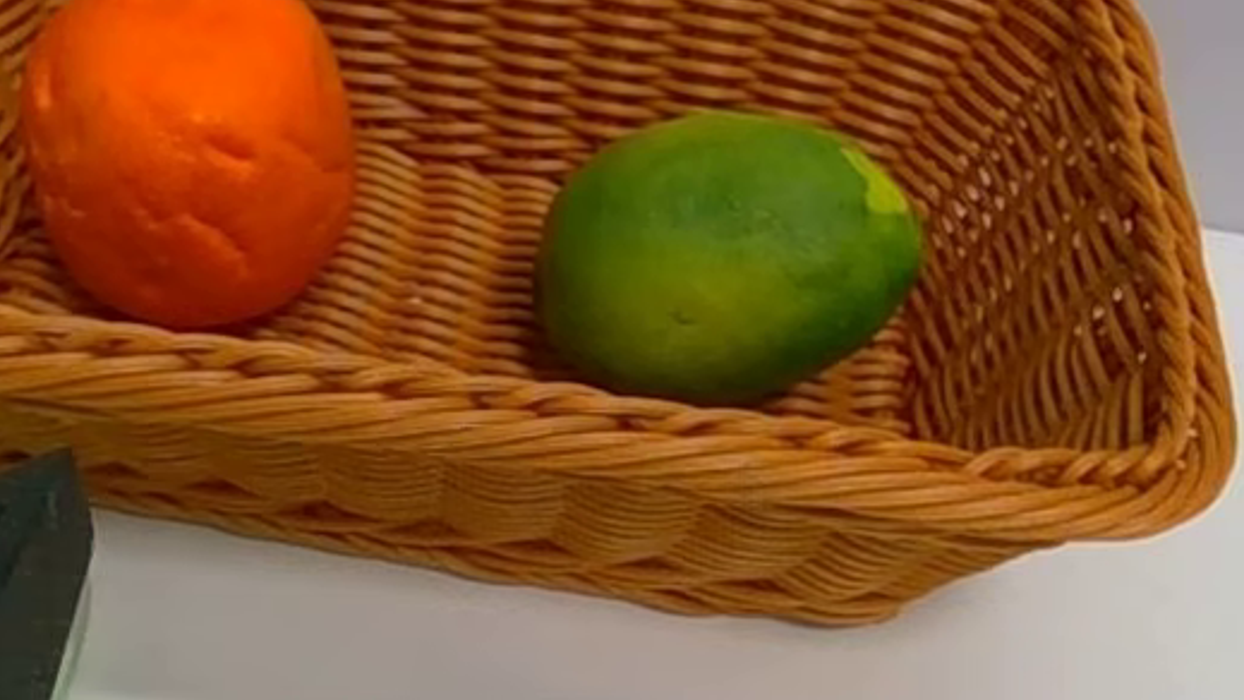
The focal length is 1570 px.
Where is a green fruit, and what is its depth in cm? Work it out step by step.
Pixel: (737, 236)
Opposite edges: (545, 233), (911, 283)
Size in pixels = √((911 - 545)² + (283 - 233)²) = 369 px
Real size ≈ 8.1 cm
Depth = focal length · real size / size in pixels = 1570 · 8.1 / 369 = 34.5 cm
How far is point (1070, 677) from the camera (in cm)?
37.1
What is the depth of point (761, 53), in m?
0.40
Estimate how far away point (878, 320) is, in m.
0.34
